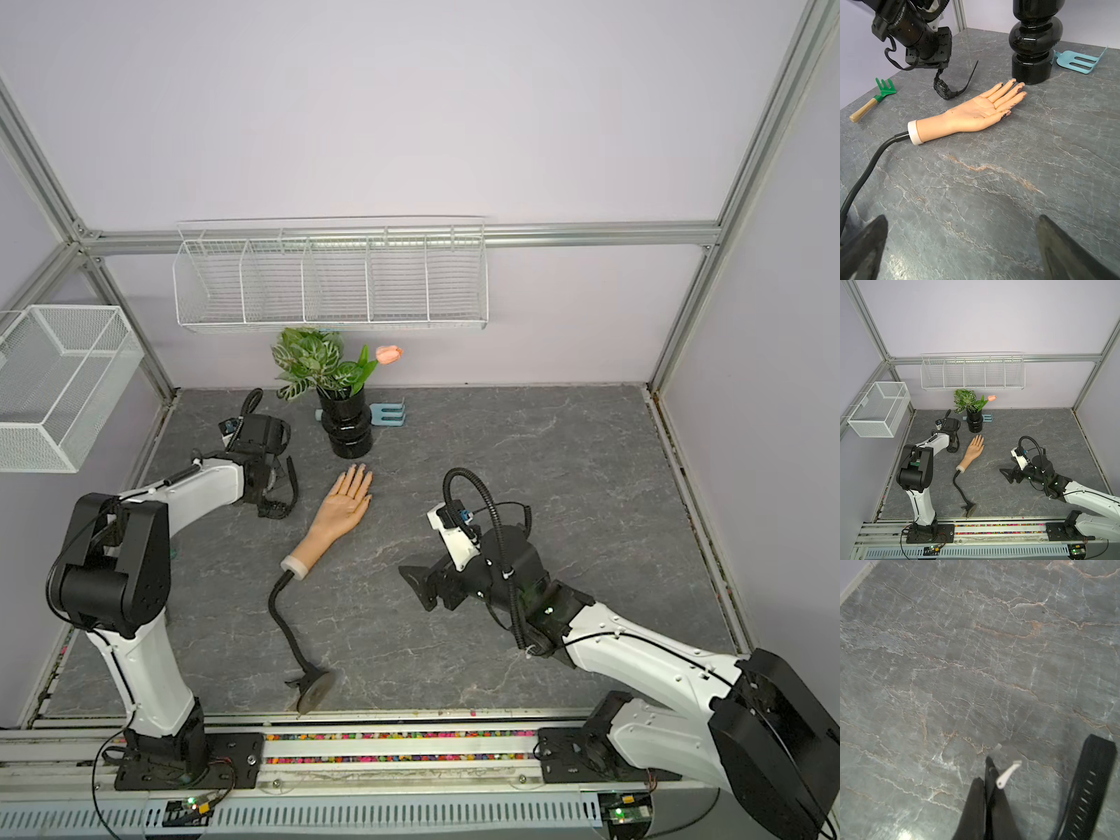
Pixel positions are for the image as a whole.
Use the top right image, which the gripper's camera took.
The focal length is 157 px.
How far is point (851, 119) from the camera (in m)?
0.43
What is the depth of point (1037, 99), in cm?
33.7
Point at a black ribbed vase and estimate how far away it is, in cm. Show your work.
Location: (1032, 48)
Endpoints: (1009, 40), (1057, 43)
Span in the image = √((1057 − 1009)² + (43 − 40)²) = 48 px
Actual span ≈ 9.4 cm
Distance = focal length × actual span / span in the image = 157 × 9.4 / 48 = 30.7 cm
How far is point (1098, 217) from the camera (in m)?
0.20
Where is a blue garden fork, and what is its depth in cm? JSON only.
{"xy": [1079, 61], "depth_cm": 37.2}
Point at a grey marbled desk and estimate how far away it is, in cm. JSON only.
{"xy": [1074, 157], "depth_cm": 24.5}
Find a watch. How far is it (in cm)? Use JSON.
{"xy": [943, 89], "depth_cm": 37.1}
